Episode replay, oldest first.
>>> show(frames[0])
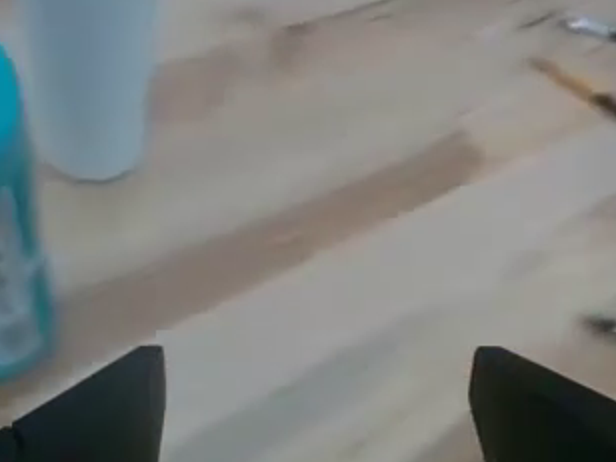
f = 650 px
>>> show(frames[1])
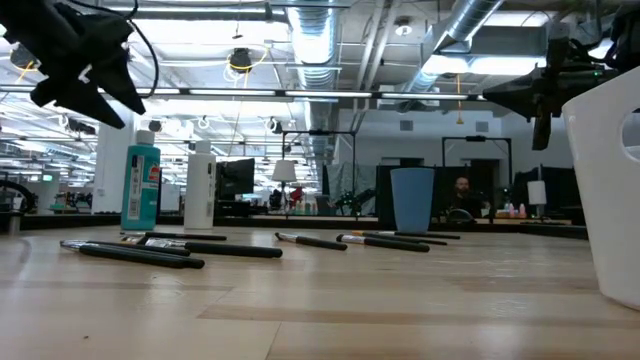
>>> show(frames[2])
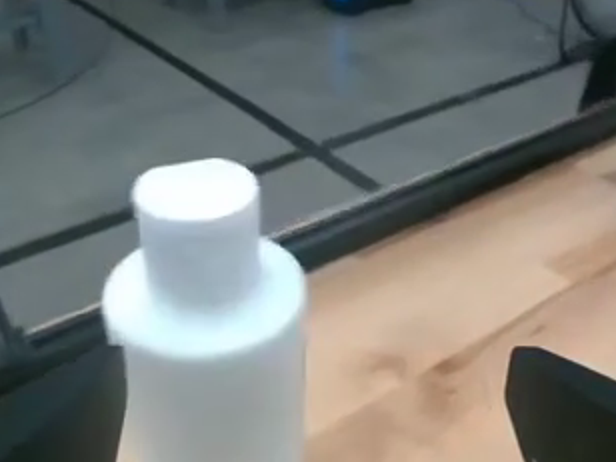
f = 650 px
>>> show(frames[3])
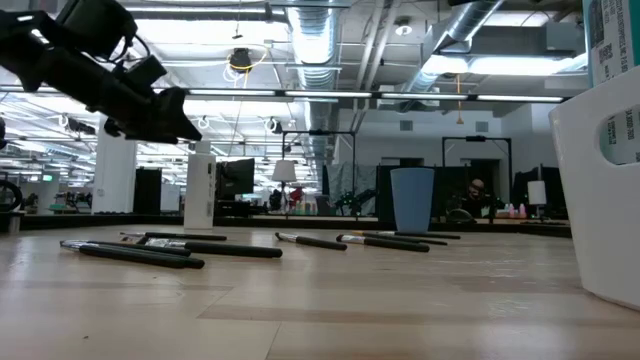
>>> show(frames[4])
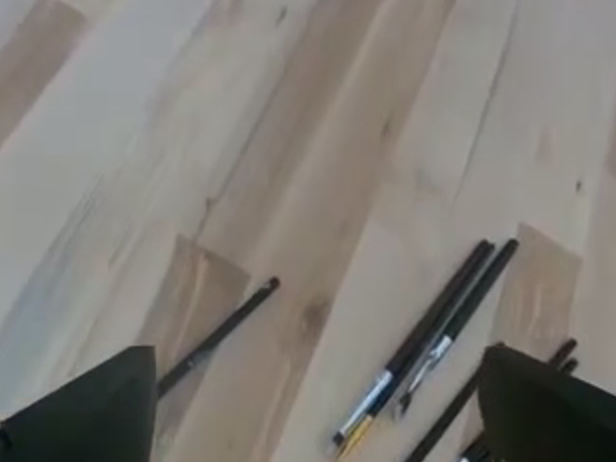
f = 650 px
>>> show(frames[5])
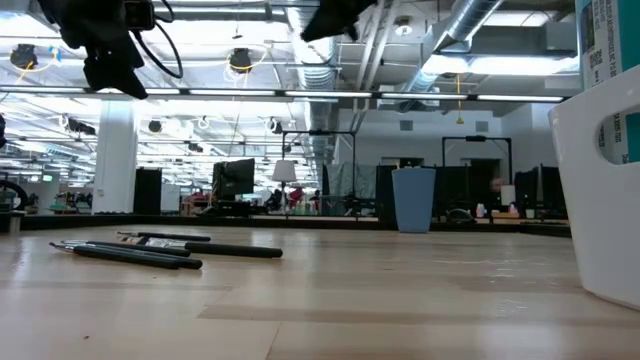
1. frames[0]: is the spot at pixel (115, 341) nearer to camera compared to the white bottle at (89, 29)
no
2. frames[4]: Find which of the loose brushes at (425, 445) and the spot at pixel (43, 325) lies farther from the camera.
the loose brushes at (425, 445)
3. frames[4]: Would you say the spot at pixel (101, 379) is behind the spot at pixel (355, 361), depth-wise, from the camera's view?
no
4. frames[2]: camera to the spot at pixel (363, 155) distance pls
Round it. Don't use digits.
two hundred thirty centimetres
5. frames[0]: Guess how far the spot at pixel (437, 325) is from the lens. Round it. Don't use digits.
thirty centimetres
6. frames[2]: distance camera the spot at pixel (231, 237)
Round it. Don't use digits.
thirteen centimetres
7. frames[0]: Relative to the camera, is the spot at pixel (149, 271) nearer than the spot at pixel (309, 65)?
yes
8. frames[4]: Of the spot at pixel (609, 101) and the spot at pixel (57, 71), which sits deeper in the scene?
the spot at pixel (609, 101)
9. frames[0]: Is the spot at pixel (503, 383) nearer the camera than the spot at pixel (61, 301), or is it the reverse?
the spot at pixel (503, 383)
